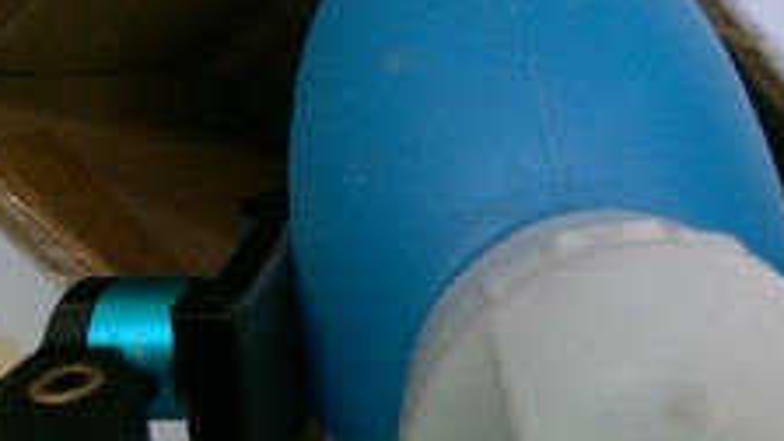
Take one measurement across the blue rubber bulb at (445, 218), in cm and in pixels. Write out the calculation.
Physical span ≈ 6.0 cm
Opposite edges: (306, 332), (701, 13)
Apparent span = √((701 − 306)² + (332 − 13)²) = 508 px
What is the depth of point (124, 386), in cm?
7.0
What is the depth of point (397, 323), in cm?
8.0
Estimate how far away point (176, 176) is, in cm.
16.8
